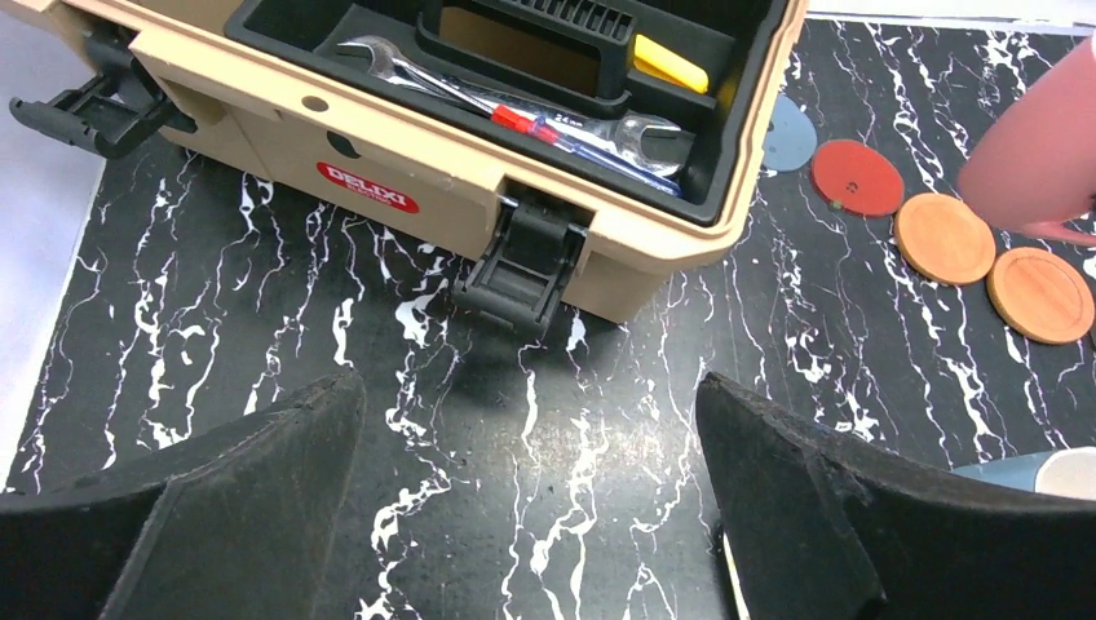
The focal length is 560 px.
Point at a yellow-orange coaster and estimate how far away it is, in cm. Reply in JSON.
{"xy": [945, 238], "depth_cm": 48.9}
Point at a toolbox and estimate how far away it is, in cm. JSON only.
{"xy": [465, 116], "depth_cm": 29.1}
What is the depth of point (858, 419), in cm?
43.0
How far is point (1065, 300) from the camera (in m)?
0.477
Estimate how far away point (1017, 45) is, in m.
0.594
